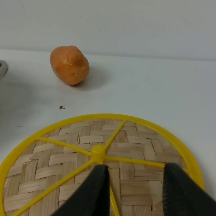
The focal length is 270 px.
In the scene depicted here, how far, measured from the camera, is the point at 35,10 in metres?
0.584

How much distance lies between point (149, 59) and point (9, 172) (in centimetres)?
38.4

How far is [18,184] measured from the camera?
285 millimetres

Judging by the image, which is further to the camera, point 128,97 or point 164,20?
point 164,20

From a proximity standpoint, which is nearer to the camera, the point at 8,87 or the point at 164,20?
the point at 8,87

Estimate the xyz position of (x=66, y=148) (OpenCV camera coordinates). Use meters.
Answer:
(-0.047, 0.047, 0.314)

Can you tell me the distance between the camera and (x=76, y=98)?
458 millimetres

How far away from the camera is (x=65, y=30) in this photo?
596mm

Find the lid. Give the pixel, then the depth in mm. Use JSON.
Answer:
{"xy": [74, 159], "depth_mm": 297}

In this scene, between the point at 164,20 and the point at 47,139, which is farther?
the point at 164,20

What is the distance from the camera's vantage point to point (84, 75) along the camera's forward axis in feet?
1.545

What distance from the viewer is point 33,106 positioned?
1.448ft

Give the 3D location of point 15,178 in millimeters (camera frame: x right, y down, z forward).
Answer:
(-96, 74, 292)

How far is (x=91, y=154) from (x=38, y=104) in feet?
0.600

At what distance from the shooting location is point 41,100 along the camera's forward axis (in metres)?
0.458

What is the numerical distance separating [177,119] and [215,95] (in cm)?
10.5

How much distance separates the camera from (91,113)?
0.422 meters

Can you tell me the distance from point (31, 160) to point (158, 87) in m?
0.261
